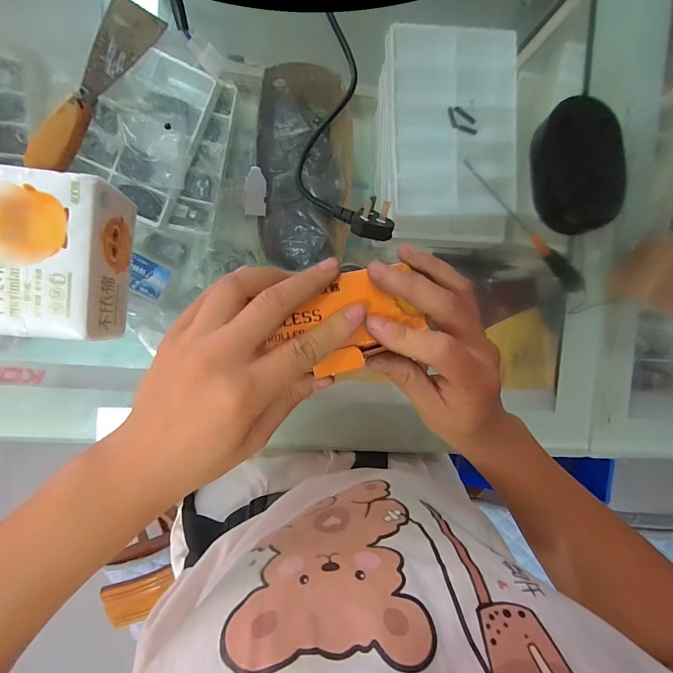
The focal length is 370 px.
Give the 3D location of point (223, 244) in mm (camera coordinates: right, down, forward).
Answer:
(-183, -149, 594)

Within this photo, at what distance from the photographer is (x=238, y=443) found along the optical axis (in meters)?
0.177

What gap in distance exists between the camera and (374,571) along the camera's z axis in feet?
0.593

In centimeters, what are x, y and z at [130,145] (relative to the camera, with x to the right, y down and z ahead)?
(-29.6, -27.5, 52.4)

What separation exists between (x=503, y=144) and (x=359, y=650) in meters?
0.592

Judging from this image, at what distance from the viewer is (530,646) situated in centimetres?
15.3

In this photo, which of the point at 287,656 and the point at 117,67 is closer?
the point at 287,656

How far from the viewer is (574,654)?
15.1cm

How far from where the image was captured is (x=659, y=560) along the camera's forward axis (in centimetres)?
24.5

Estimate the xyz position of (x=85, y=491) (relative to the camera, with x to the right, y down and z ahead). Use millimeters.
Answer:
(-120, 74, 175)

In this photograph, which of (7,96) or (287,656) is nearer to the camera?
(287,656)

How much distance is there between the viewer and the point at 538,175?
0.352m

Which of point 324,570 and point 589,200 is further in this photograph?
point 589,200

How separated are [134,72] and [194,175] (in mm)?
153

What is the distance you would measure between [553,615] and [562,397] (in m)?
0.281

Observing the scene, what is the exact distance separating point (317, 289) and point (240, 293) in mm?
40

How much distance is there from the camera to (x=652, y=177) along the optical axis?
582mm

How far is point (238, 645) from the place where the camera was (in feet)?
0.494

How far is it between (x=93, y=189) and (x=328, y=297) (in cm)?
18.8

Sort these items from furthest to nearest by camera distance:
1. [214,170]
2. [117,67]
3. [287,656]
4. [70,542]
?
[214,170] > [117,67] > [70,542] > [287,656]

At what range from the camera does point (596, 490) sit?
1.065 metres

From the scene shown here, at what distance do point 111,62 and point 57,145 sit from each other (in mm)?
86

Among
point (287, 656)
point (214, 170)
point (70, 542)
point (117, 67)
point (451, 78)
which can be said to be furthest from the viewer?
point (214, 170)
